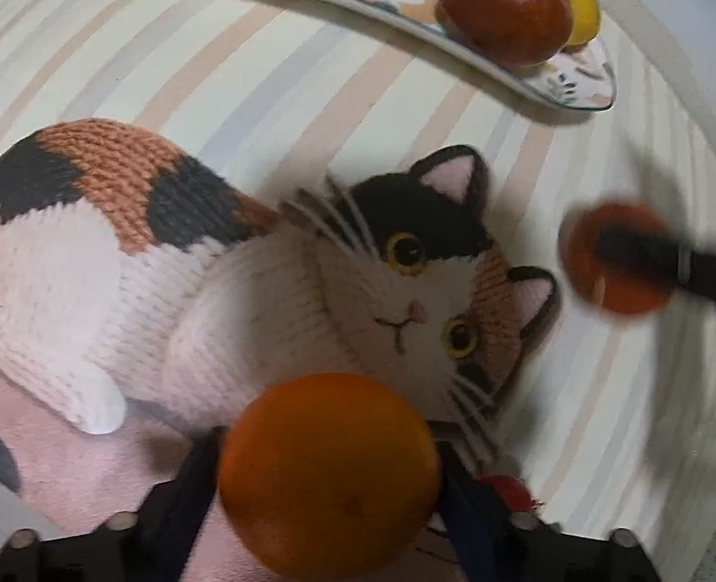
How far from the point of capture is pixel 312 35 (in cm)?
14.4

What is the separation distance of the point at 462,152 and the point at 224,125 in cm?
10.0

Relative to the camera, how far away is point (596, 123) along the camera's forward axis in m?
0.191

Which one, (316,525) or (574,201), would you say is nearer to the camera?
(316,525)

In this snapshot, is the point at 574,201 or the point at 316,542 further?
the point at 574,201

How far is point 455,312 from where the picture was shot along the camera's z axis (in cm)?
14.4

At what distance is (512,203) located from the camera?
0.522ft

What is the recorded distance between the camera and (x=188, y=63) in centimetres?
12.8

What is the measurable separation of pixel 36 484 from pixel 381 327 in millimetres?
155

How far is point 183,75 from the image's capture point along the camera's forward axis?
0.127m

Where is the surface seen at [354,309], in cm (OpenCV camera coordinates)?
(-0.1, 0.6, 13.3)

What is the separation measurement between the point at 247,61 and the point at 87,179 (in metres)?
0.082

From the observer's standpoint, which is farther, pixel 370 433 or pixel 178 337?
pixel 178 337

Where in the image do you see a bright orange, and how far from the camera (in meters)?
(329,476), 0.079 meters

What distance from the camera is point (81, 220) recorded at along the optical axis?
0.110 meters

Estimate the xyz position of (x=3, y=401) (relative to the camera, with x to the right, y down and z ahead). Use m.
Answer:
(-0.140, 0.037, 0.092)

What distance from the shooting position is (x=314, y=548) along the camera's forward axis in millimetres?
76

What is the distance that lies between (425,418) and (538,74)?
193 mm

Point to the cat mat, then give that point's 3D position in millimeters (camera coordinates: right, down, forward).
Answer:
(88, 263), at (-97, -14, 110)
